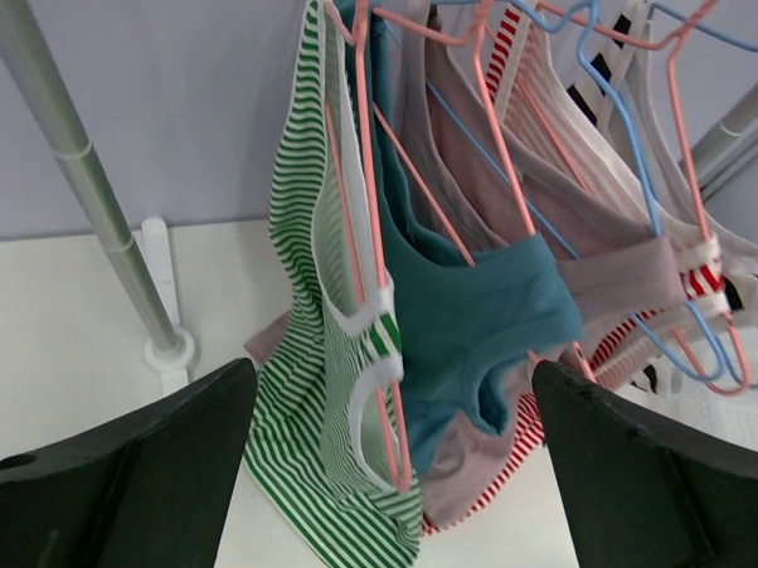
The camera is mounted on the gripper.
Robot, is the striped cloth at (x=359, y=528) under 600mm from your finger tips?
yep
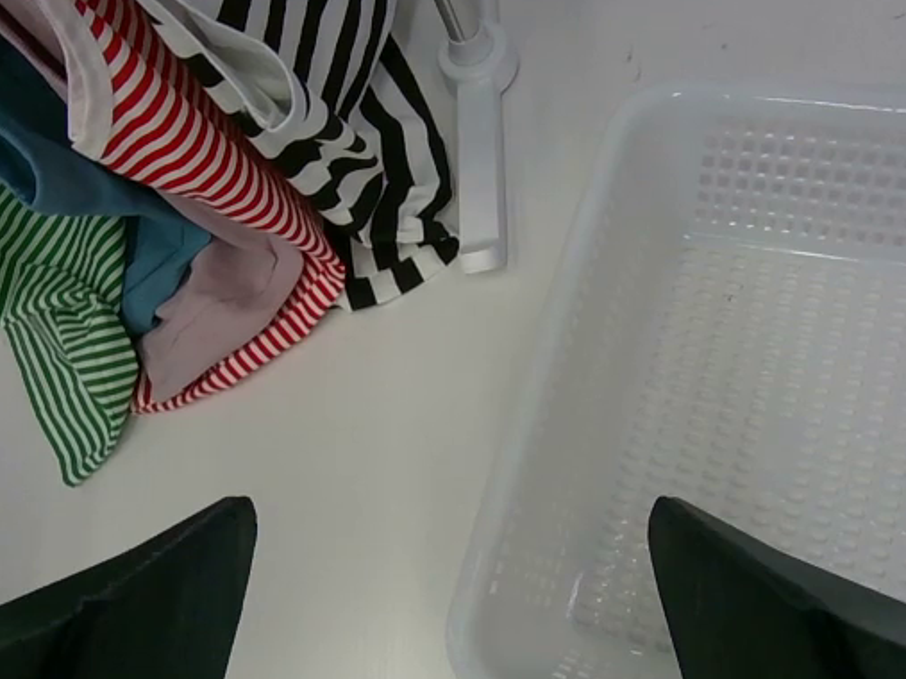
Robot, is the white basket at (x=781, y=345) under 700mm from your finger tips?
yep
